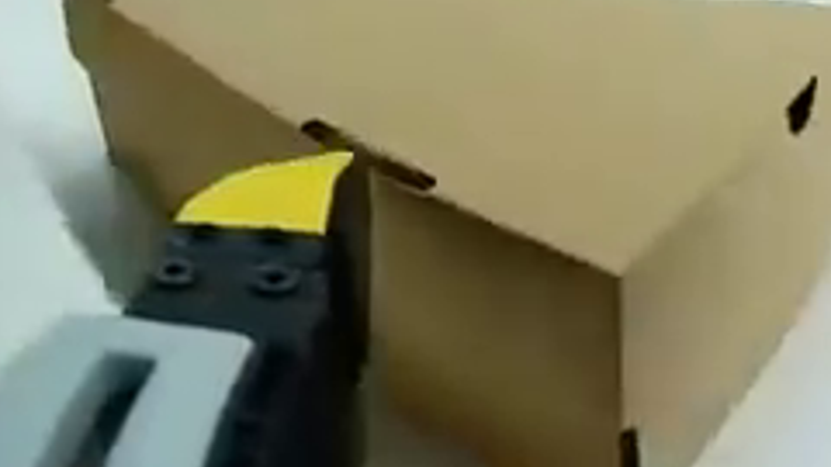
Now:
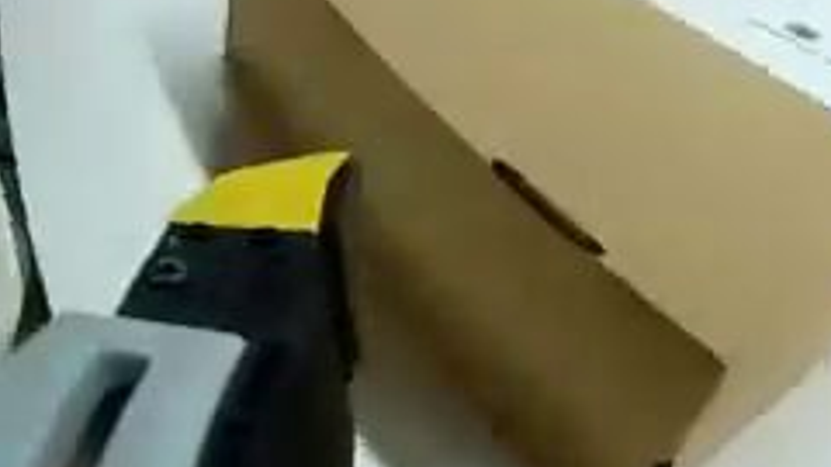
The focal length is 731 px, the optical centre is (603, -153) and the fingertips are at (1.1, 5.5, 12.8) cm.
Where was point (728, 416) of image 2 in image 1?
[711, 354]
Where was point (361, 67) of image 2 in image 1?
[224, 113]
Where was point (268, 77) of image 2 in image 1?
[146, 158]
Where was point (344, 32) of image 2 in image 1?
[200, 79]
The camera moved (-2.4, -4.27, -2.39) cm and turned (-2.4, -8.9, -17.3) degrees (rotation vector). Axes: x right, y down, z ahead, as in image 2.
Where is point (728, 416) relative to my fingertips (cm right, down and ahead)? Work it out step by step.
In image 1: (711, 354)
Lens distortion: too large to triangulate
Depth: about 14.5 cm
Right of the camera: about 3.3 cm
Down from the camera: about 14.9 cm
From the fingertips = (right, down, depth) - fingertips = (3.3, 14.9, 14.5) - (1.1, 5.5, 12.8) = (2.2, 9.4, 1.7) cm
Between the fingers? no
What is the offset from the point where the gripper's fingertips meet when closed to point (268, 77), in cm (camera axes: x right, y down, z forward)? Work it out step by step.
In image 1: (146, 158)
Lens distortion: significant, but it mostly cancels in the depth
With the camera's turn undone = (146, 158) rotated by (2.4, 8.9, 17.3) degrees = (236, -20)
Disparity in y = -20 - 77 = -97 px
Pixels from centre = -20 - (-153) = 133 px
Depth = (focal length * move down - pixels from centre * move ahead) / disparity = (731 * (-4.27) - 133 * (-2.39)) / (-97) = (-3121.37 - (-317.87)) / (-97) = -2803.5 / (-97) = 28.9 cm
Right of the camera: about -14.9 cm
Down from the camera: about 10.3 cm
From the fingertips = (right, down, depth) - fingertips = (-14.9, 10.3, 28.9) - (1.1, 5.5, 12.8) = (-16.0, 4.8, 16.1) cm
Between the fingers? no
